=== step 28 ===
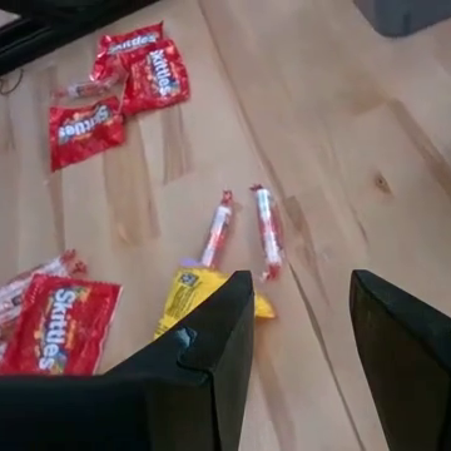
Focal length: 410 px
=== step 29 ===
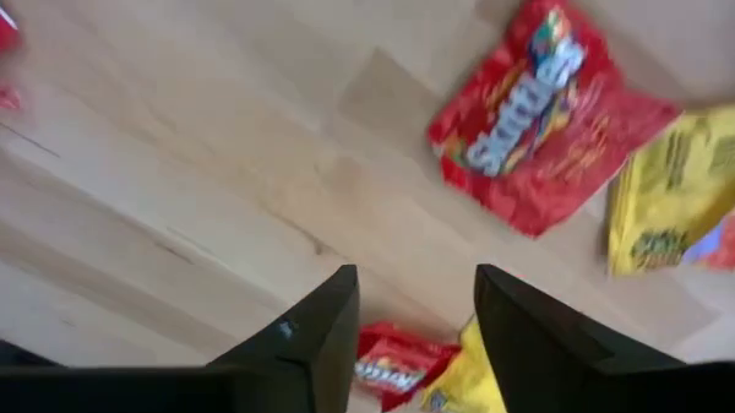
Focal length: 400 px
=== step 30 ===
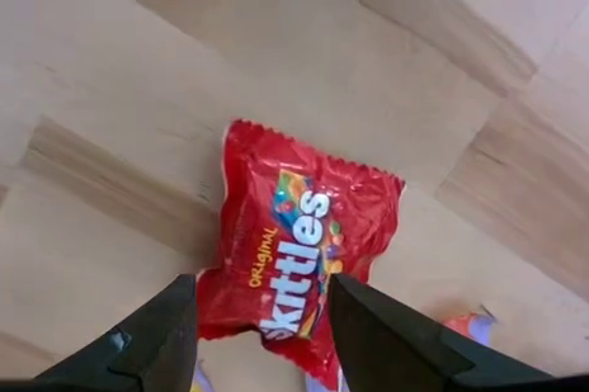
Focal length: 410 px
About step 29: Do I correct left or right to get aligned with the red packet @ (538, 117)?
Right.

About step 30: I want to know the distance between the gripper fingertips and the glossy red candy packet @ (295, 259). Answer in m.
Around 0.024 m.

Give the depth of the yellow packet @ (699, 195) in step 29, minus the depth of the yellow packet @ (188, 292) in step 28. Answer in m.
-0.113 m.

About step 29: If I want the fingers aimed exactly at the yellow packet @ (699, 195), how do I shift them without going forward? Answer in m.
Right 0.112 m; up 0.009 m.

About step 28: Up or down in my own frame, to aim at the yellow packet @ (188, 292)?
Down.

